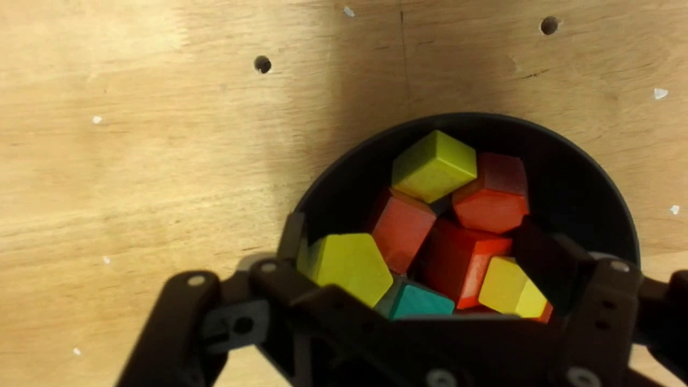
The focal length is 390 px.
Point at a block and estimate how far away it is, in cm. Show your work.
Location: (400, 231)
Edge pixels: (376, 222), (422, 243)
Apparent size = √((422 − 376)² + (243 − 222)²) = 51 px
True size ≈ 2.7 cm
Depth = focal length × true size ÷ apparent size = 390 × 2.7 ÷ 51 = 20.6 cm
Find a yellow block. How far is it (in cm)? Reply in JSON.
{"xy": [352, 266], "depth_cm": 18.1}
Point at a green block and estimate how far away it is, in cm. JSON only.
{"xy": [424, 302], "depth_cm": 19.6}
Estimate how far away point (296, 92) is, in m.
0.225
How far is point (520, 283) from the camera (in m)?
0.190
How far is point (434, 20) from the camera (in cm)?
21.5
